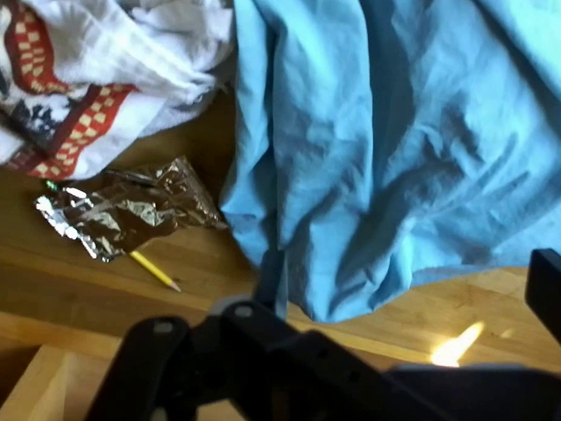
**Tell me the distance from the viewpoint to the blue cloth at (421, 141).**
32.8 cm

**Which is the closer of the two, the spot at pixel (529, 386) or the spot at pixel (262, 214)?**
the spot at pixel (529, 386)

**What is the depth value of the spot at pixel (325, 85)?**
30.4 cm

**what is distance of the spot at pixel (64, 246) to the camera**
48.3 cm

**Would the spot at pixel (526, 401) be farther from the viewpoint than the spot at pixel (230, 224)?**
nope

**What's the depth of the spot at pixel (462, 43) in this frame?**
27.8 cm

